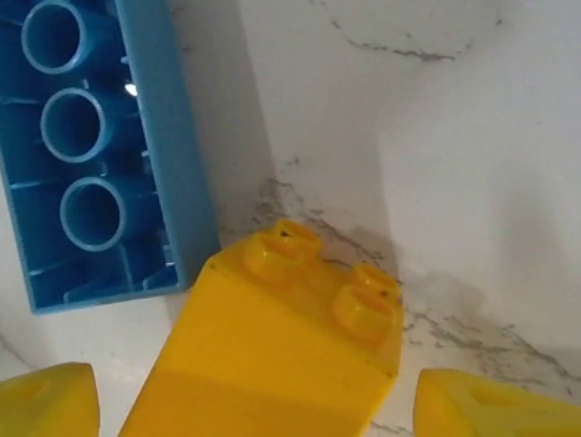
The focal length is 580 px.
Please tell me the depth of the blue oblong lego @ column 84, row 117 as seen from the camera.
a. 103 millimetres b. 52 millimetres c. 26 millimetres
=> a. 103 millimetres
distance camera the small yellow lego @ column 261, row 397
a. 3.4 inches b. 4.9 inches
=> a. 3.4 inches
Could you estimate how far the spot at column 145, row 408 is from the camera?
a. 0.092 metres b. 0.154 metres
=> a. 0.092 metres
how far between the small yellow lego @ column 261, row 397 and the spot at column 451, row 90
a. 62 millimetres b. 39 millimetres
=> a. 62 millimetres
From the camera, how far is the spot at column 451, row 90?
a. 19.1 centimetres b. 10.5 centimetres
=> b. 10.5 centimetres
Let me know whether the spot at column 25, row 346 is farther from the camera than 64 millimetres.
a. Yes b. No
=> a. Yes
